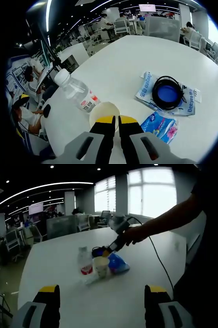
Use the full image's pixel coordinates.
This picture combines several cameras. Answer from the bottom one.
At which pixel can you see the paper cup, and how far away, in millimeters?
(101, 266), 346 millimeters

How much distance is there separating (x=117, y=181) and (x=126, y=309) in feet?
11.664

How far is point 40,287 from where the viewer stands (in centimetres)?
27.8

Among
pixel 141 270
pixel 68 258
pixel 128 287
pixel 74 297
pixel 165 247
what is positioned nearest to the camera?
pixel 74 297

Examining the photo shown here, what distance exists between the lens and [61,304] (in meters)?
0.229

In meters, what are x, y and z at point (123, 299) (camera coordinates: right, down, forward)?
(0.058, 0.202, 0.268)

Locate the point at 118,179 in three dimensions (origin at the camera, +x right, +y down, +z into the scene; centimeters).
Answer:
(38.0, -252.7, 243.5)

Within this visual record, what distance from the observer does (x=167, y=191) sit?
54.99 inches

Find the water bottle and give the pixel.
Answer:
[83,262]

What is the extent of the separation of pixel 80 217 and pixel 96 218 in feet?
1.802

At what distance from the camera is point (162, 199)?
161.0 centimetres

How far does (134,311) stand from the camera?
0.703 ft

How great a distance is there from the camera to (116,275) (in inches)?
14.94

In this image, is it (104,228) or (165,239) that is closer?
(165,239)

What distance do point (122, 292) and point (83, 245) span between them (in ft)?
1.658

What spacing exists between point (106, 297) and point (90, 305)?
0.068 m

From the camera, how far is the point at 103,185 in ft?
10.702

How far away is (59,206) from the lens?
460.3cm

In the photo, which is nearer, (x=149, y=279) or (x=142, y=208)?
(x=149, y=279)
